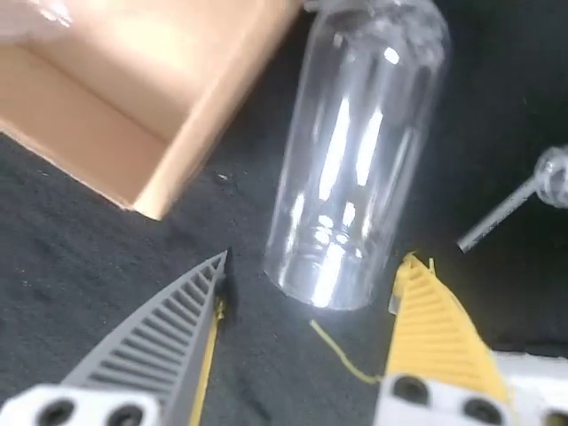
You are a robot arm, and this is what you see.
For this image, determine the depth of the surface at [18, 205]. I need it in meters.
0.190 meters

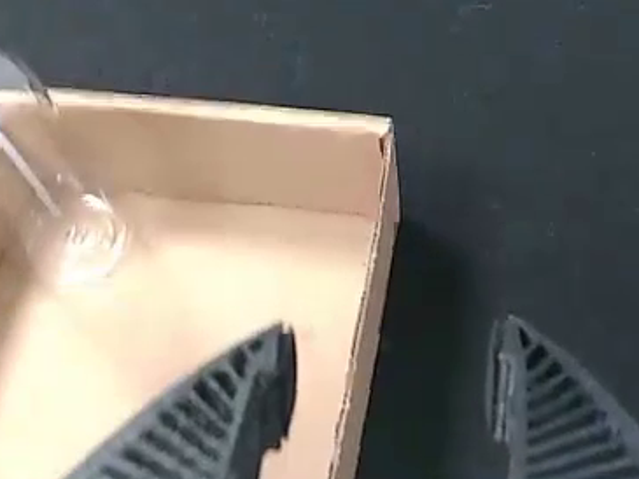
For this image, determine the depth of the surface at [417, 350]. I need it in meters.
0.255 meters

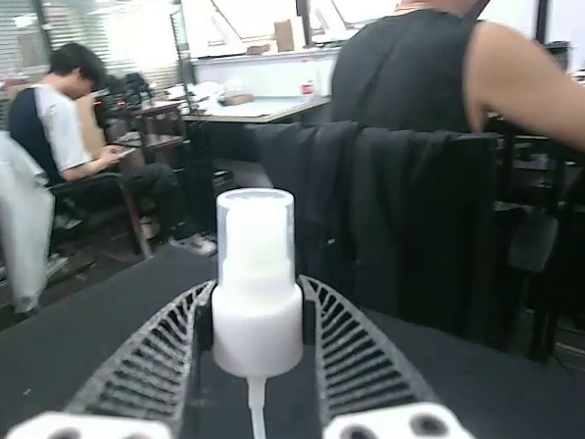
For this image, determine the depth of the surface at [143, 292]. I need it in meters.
0.603 meters

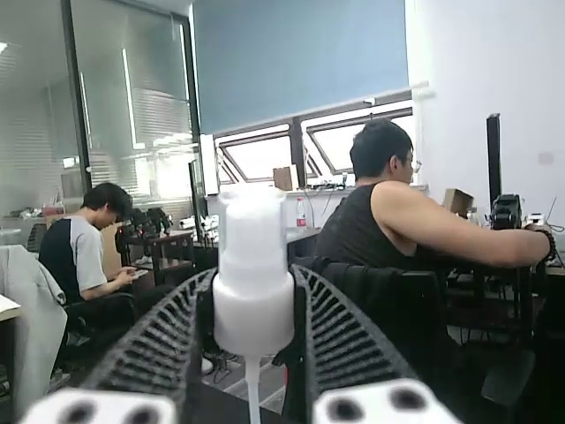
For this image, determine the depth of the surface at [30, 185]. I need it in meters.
2.719 meters

